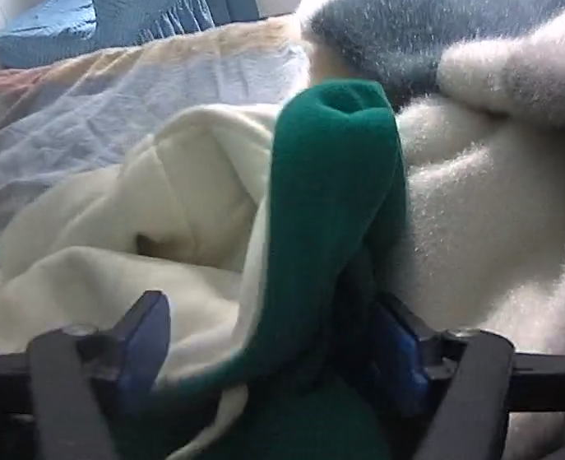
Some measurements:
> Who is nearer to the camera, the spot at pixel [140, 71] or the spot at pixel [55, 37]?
The spot at pixel [140, 71], by the look of it.
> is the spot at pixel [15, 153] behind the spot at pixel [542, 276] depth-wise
yep
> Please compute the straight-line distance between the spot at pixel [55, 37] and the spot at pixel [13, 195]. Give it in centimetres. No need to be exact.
The distance is about 104 centimetres.
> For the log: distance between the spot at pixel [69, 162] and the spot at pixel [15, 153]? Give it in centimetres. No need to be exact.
The distance is about 7 centimetres.
